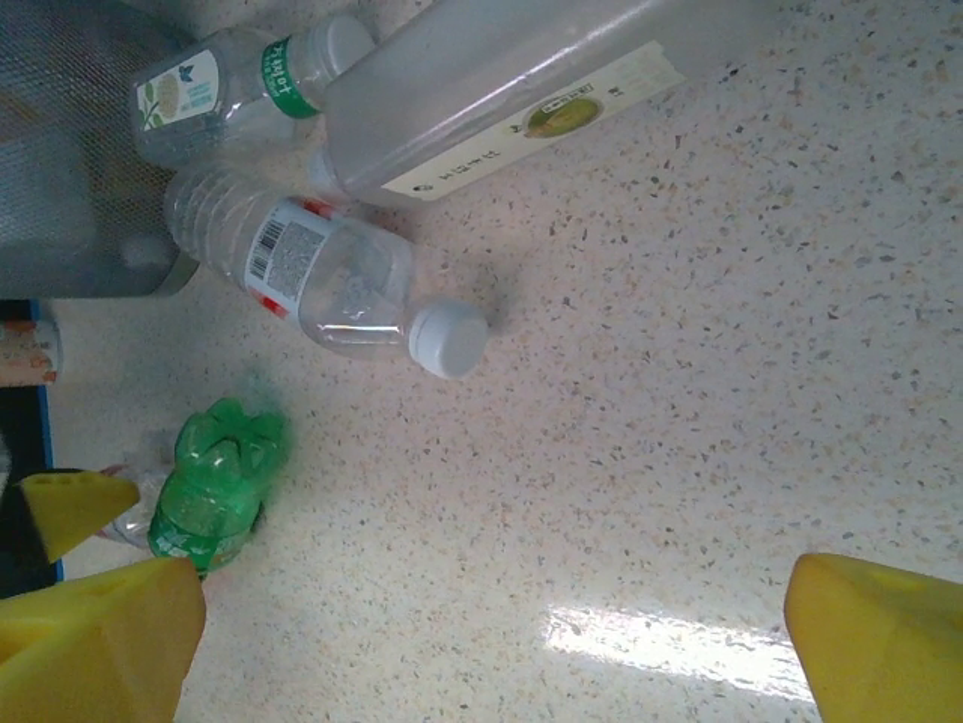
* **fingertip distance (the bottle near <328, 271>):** 19.1 centimeters.
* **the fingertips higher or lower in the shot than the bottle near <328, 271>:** Lower.
